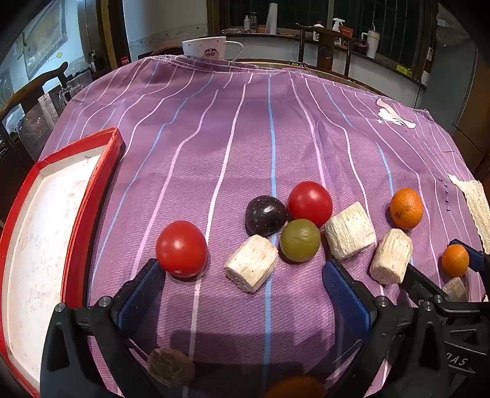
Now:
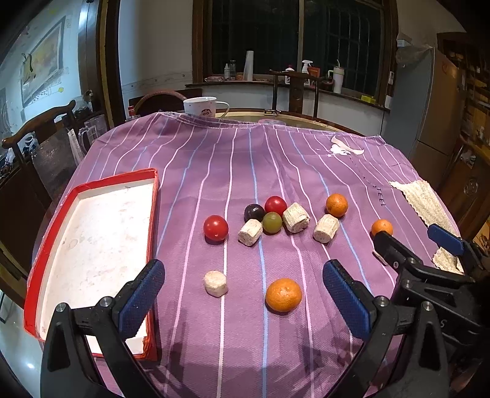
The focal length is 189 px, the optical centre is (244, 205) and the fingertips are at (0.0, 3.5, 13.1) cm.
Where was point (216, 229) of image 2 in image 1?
[178, 258]
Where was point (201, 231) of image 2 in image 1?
[155, 252]
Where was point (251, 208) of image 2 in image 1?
[261, 206]
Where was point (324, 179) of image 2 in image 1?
[385, 155]
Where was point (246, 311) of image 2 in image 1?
out of view
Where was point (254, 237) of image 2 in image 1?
[256, 283]
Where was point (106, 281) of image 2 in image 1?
[43, 310]
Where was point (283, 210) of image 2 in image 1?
[326, 215]
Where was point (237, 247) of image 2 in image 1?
[221, 292]
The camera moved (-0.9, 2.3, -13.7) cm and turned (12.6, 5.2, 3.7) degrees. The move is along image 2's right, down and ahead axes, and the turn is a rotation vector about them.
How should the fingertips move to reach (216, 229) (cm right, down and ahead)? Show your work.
In image 1: (178, 258)
Lens distortion: small
Corrected for the turn = (178, 258) rotated by (-12.6, -5.2, -3.7) degrees = (156, 315)
Shift in y = 315 - 229 = 86 px
Pixels from centre = 315 - 205 = 110 px
Depth = (focal length · move down - pixels from centre · move ahead) / shift = (189 · 2.3 - 110 · (-13.7)) / 86 = (434.7 - (-1507)) / 86 = 1941.7 / 86 = 22.6 cm
Right of the camera = (x - centre x) · depth / focal length = (216 - 244) · 22.6 / 189 = -3.3 cm
Down from the camera = (y - centre y) · depth / focal length = (229 - 205) · 22.6 / 189 = 2.9 cm
Offset = (right, down, depth) - fingertips = (-3.3, 2.9, 22.6) - (0.0, 3.5, 13.1) = (-3.3, -0.6, 9.5) cm
Between the fingers? no
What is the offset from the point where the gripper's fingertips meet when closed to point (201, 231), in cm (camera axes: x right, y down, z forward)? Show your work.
In image 1: (155, 252)
Lens distortion: significant, but it mostly cancels in the depth
Corrected for the turn = (155, 252) rotated by (-12.6, -5.2, -3.7) degrees = (129, 311)
Shift in y = 311 - 231 = 80 px
Pixels from centre = 311 - 205 = 106 px
Depth = (focal length · move down - pixels from centre · move ahead) / shift = (189 · 2.3 - 106 · (-13.7)) / 80 = (434.7 - (-1452.2)) / 80 = 1886.9 / 80 = 23.6 cm
Right of the camera = (x - centre x) · depth / focal length = (201 - 244) · 23.6 / 189 = -5.4 cm
Down from the camera = (y - centre y) · depth / focal length = (231 - 205) · 23.6 / 189 = 3.2 cm
Offset = (right, down, depth) - fingertips = (-5.4, 3.2, 23.6) - (0.0, 3.5, 13.1) = (-5.4, -0.3, 10.5) cm
Between the fingers? no
